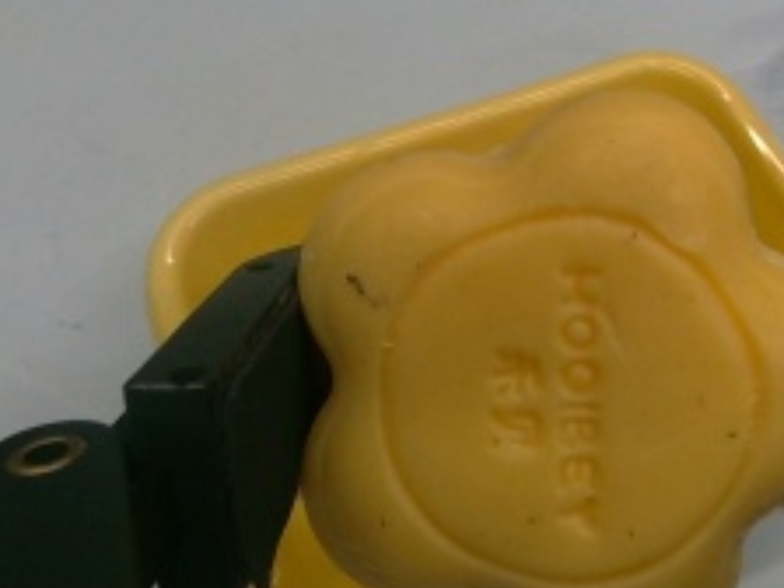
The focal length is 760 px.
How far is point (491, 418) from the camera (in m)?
0.072
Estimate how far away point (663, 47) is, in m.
0.219
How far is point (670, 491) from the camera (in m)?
0.070
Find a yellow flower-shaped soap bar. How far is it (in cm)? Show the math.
Position in the image: (603, 379)
Edges: (331, 548), (760, 246)
Size in pixels = √((760 − 331)² + (548 − 246)²) = 525 px
Actual size ≈ 5.2 cm
Distance = focal length × actual size / size in pixels = 760 × 5.2 / 525 = 7.5 cm
